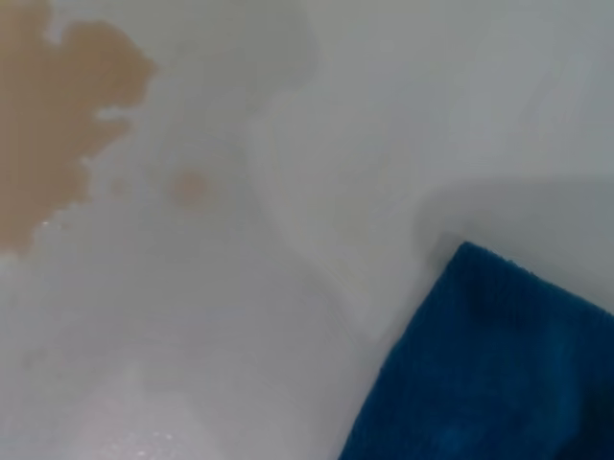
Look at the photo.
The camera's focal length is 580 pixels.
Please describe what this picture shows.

The picture shows a pale, glossy surface with an irregular light brown patch at the upper left and a dark blue, cloth-like item at the lower right.

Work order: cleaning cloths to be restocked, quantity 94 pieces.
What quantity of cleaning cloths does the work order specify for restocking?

The work order specifies 94 pieces.

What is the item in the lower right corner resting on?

The blue cloth-like item is resting on a pale, smooth surface.

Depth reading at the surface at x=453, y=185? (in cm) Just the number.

22.3

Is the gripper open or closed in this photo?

It cannot be determined, as no gripper fingers or jaws are clearly visible in the photo.

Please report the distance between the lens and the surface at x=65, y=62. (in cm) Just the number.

21.8

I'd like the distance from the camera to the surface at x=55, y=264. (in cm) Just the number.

21.2

